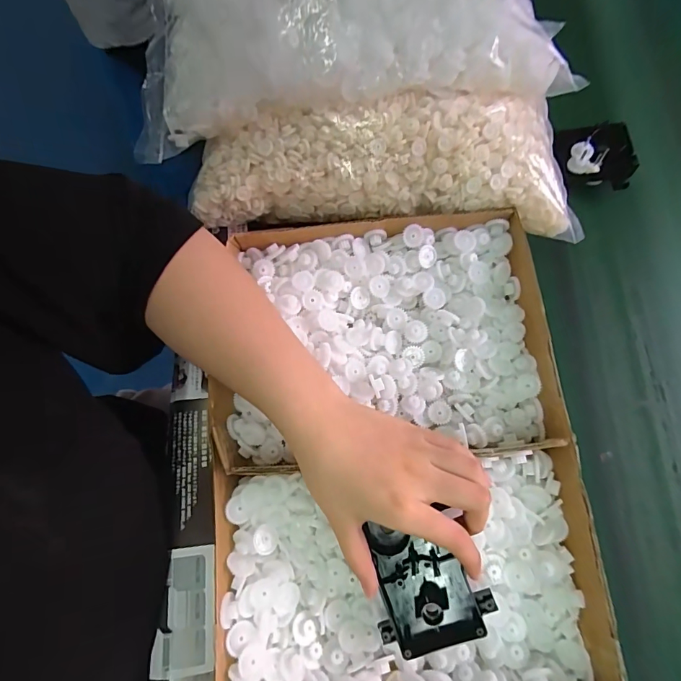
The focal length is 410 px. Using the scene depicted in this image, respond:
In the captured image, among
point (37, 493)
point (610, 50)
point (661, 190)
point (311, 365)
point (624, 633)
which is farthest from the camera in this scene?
point (610, 50)

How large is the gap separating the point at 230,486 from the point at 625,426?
0.340 metres

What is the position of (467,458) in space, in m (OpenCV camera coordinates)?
(0.087, 0.081, 0.282)

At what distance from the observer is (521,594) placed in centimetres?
30.3

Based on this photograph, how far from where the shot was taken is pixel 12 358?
0.316 metres

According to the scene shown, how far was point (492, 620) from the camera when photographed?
0.298m

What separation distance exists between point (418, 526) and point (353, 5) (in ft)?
1.209

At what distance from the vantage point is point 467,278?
0.364 metres

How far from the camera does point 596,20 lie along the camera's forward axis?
18.27 inches

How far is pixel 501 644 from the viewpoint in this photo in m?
0.293

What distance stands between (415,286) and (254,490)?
21.7 cm

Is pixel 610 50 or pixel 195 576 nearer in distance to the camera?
pixel 195 576

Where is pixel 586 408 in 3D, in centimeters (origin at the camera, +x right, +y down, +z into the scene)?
(22.0, 6.1, 36.9)

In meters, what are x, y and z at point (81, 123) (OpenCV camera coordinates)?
(-0.615, -0.514, 0.979)

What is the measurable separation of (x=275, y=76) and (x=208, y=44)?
0.057m

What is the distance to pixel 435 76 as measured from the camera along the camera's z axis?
31.8cm

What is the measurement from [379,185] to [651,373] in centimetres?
30.0

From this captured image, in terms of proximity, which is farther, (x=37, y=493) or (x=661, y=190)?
(x=661, y=190)

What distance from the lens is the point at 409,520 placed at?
261 millimetres

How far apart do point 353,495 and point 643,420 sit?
0.892 ft

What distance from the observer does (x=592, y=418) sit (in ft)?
1.201

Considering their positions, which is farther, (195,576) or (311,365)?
(195,576)

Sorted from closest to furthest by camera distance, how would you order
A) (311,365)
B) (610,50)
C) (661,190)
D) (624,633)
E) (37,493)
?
(311,365) < (624,633) < (37,493) < (661,190) < (610,50)
